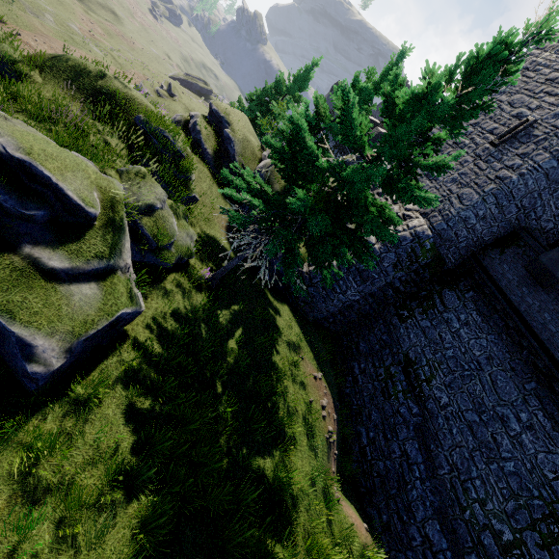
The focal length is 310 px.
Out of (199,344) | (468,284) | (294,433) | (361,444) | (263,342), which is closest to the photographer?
(199,344)

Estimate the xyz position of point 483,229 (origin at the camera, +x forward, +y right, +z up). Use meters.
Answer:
(16.17, 10.57, 2.61)

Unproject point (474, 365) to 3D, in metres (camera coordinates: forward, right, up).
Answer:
(15.05, 9.28, -4.08)

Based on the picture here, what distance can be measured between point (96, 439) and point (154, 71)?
6862cm

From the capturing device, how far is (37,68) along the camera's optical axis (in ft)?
38.8

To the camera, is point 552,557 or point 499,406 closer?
point 552,557

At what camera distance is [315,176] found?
9882 millimetres

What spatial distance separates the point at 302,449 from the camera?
11.0 metres

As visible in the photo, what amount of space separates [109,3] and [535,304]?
97.1 m

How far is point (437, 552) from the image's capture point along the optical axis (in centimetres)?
1245

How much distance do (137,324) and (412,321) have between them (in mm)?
14904

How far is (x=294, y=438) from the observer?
11013 mm

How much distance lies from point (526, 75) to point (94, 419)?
85.1 feet

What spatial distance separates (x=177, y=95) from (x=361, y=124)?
42.1m

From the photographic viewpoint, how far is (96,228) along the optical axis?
25.3ft

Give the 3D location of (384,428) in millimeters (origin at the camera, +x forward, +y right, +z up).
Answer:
(15552, 5124, -7305)

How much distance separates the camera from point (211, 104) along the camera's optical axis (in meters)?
21.6

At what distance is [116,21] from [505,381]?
9231cm

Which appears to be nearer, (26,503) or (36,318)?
(26,503)

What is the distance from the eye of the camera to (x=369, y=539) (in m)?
11.9

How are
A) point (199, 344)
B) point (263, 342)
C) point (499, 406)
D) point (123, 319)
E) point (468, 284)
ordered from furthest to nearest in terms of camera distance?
1. point (468, 284)
2. point (499, 406)
3. point (263, 342)
4. point (199, 344)
5. point (123, 319)

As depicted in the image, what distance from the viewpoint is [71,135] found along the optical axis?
978cm

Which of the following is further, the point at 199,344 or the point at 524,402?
the point at 524,402
